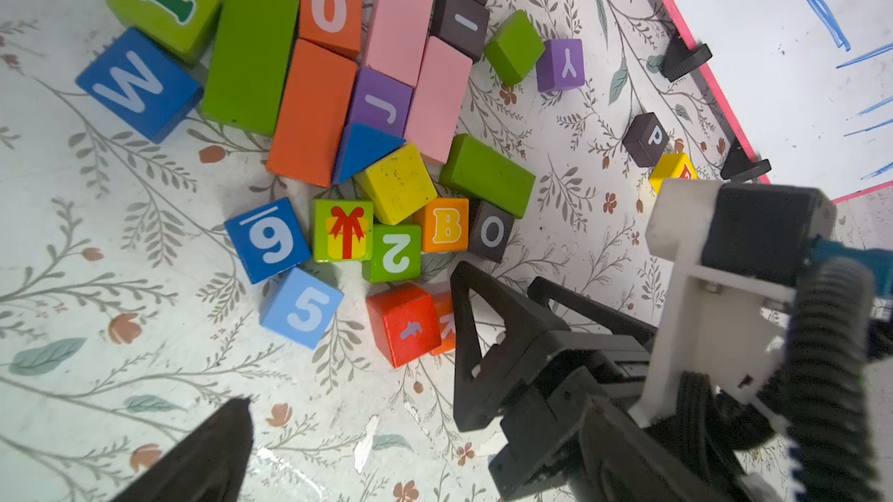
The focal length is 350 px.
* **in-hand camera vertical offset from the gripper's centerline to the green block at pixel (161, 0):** Up by 9.9 cm
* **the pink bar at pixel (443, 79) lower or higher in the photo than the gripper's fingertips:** Higher
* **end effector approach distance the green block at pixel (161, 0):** 9.2 cm
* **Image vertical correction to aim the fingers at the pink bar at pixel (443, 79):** Up
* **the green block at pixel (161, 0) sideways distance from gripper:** Left by 10.0 cm
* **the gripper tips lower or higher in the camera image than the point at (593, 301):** Lower
